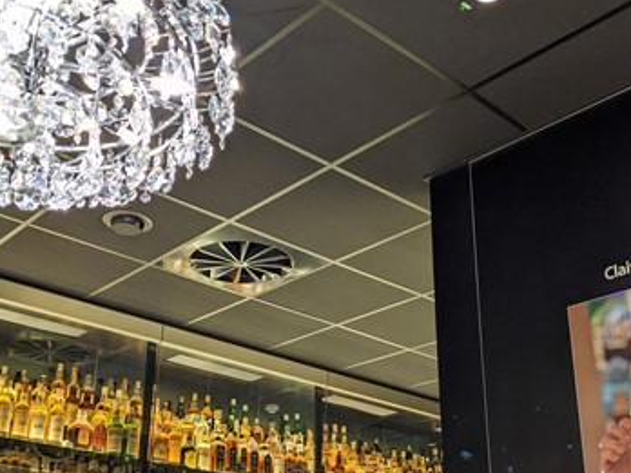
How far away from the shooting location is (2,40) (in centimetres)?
158

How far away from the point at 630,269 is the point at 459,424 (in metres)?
0.73

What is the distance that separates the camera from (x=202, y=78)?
197 cm

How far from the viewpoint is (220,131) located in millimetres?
1913

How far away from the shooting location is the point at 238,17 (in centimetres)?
243

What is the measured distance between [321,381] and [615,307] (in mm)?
3022

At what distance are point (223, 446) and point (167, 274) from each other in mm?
1339

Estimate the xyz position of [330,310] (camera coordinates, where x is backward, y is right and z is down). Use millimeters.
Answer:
(-4434, 80, 394)

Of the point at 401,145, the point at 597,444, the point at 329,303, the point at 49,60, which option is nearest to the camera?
the point at 49,60

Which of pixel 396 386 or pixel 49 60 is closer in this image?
pixel 49 60

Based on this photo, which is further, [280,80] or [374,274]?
[374,274]

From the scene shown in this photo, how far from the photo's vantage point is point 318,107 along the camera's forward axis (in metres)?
2.81

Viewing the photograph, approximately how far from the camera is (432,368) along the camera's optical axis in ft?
17.4

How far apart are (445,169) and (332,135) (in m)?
0.48

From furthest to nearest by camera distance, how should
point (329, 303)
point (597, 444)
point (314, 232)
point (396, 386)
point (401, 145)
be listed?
1. point (396, 386)
2. point (329, 303)
3. point (314, 232)
4. point (401, 145)
5. point (597, 444)

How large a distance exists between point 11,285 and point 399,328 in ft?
6.80

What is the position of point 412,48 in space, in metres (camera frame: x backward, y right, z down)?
(-2.56, 0.29, -0.56)

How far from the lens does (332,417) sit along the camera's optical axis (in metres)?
5.37

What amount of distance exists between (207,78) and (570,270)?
4.23 ft

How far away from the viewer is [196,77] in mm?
1862

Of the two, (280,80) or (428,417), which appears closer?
(280,80)

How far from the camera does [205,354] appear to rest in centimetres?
484

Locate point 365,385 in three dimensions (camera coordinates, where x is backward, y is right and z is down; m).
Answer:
(-5.52, 0.33, 0.98)
